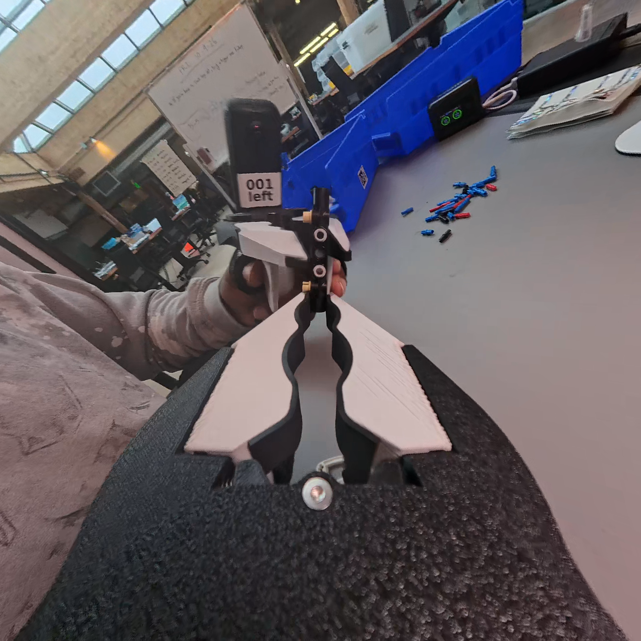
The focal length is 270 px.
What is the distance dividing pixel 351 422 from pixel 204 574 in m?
0.04

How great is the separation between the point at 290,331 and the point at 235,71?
258.6cm

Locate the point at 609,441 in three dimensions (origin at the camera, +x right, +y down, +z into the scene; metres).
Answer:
(0.132, 0.055, 0.123)

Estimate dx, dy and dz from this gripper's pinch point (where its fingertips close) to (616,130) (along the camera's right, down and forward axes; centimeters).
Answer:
(27.9, -16.5, 10.1)

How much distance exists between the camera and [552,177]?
10.23 inches

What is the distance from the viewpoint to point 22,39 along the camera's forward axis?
11.406 feet

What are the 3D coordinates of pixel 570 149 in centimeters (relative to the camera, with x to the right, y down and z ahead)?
(25.2, -17.3, 27.1)

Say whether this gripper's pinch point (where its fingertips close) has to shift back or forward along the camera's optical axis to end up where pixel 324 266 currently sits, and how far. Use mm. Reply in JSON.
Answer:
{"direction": "back", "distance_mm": 19}

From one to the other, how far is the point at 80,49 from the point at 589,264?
6.10 m

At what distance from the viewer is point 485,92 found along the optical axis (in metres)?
0.51

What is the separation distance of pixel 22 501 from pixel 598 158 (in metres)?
0.51

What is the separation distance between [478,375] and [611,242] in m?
0.13

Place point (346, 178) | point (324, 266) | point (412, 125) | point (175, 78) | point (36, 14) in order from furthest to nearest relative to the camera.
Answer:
point (36, 14), point (175, 78), point (412, 125), point (346, 178), point (324, 266)

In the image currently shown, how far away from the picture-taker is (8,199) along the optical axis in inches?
185.50

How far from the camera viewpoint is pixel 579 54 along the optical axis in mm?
351

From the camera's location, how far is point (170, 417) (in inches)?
2.78

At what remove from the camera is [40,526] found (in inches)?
6.35

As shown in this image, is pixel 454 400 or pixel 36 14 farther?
pixel 36 14

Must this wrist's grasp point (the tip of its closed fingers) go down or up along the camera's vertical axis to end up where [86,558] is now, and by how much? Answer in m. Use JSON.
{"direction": "down", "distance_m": 0.056}

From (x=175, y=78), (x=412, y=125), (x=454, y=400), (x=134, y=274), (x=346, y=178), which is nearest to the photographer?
(x=454, y=400)

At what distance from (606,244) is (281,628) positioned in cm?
26.8

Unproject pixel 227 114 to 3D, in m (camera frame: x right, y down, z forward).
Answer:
(-0.072, -0.158, 0.206)

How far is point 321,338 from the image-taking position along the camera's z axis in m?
0.29

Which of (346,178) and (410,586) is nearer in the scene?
(410,586)

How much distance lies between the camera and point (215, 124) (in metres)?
2.02

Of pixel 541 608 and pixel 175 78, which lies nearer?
pixel 541 608

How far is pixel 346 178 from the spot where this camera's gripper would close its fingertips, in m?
0.35
